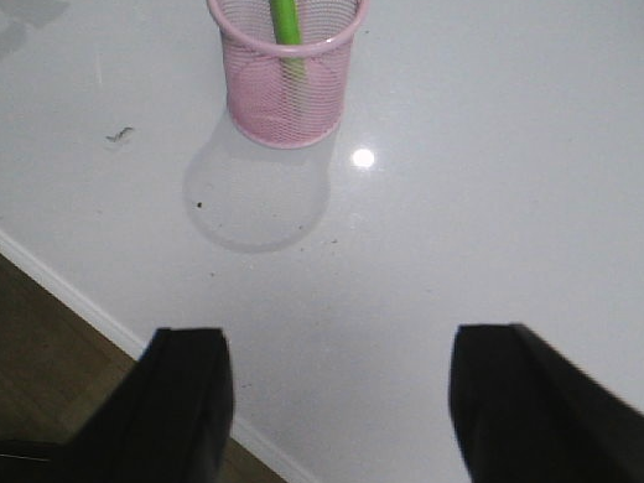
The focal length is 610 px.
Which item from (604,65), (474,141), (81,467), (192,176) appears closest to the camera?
(81,467)

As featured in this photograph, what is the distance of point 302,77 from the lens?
340 mm

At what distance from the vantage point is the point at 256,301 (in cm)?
36.1

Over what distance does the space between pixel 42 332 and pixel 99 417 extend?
3.797 ft

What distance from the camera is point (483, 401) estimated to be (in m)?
0.10

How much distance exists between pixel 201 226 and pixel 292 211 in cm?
5.8

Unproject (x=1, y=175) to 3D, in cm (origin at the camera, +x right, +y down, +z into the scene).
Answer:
(-20.0, -4.2, 38.4)

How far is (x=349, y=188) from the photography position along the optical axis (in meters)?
0.40

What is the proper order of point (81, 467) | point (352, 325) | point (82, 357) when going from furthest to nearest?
point (82, 357)
point (352, 325)
point (81, 467)

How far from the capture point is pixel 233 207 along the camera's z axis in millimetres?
385

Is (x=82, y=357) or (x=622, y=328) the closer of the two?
(x=622, y=328)

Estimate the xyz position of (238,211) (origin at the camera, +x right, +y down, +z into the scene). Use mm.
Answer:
(-53, -19, 384)

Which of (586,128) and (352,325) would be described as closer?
(352,325)

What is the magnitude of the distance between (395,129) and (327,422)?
199 millimetres

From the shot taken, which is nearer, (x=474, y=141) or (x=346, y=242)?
(x=346, y=242)

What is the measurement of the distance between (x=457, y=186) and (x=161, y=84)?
21.4 centimetres

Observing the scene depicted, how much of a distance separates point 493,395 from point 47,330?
46.24 inches

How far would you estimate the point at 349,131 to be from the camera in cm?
41.4

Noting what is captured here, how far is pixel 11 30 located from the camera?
1.411 feet

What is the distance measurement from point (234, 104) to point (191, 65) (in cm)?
6.5

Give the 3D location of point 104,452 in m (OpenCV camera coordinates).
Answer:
(-0.029, 0.028, 0.083)

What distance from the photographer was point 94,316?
1.160 ft

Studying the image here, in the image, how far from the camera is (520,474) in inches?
3.17
